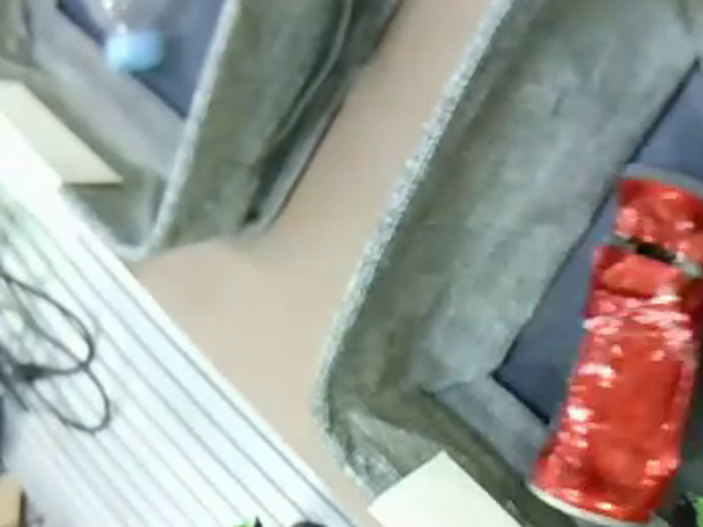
<question>Would a ruler show the red can as wider than 2 centimetres? Answer yes or no.</question>
<answer>yes</answer>
<question>Give me the range from the camera to the red can. Round it. Don't use digits.</question>
<answer>twenty-five centimetres</answer>
